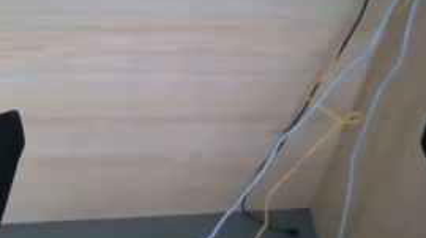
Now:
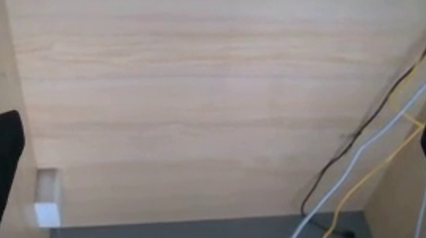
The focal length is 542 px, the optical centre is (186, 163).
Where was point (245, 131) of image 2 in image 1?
[174, 126]
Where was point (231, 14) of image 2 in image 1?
[141, 8]
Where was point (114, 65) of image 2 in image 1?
[31, 58]
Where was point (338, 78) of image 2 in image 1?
[261, 72]
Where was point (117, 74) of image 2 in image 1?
[36, 68]
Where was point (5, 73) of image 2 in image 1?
out of view
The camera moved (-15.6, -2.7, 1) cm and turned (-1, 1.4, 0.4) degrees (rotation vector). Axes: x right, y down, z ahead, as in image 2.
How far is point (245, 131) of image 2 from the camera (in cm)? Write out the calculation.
Same point in image 1: (174, 126)
Lens distortion: small
Without the rotation = (174, 126) rotated by (1, -1.4, -0.4) degrees = (160, 117)
Parallax in x = 160 − 245 = -85 px
Pixels from centre = 160 − 186 = -26 px
Depth = (focal length × move right − pixels from centre × move ahead) ÷ parallax = (542 × (-15.6) − (-26) × 1) ÷ (-85) = (-8455.2 − (-26)) ÷ (-85) = -8429.2 ÷ (-85) = 99.2 cm
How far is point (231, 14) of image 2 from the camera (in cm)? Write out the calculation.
Same point in image 1: (141, 8)
Lens distortion: small
Without the rotation = (141, 8) rotated by (1, -1.4, -0.4) degrees = (126, -2)
Parallax in x = 126 − 231 = -105 px
Pixels from centre = 126 − 186 = -60 px
Depth = (focal length × move right − pixels from centre × move ahead) ÷ parallax = (542 × (-15.6) − (-60) × 1) ÷ (-105) = (-8455.2 − (-60)) ÷ (-105) = -8395.2 ÷ (-105) = 80.0 cm
